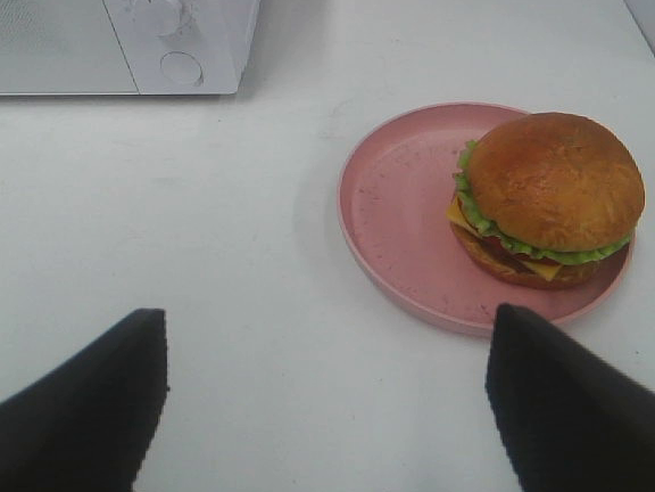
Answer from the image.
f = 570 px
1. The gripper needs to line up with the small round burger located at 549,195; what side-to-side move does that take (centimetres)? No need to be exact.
right by 13 centimetres
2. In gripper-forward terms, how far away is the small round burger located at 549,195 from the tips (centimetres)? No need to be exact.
about 21 centimetres
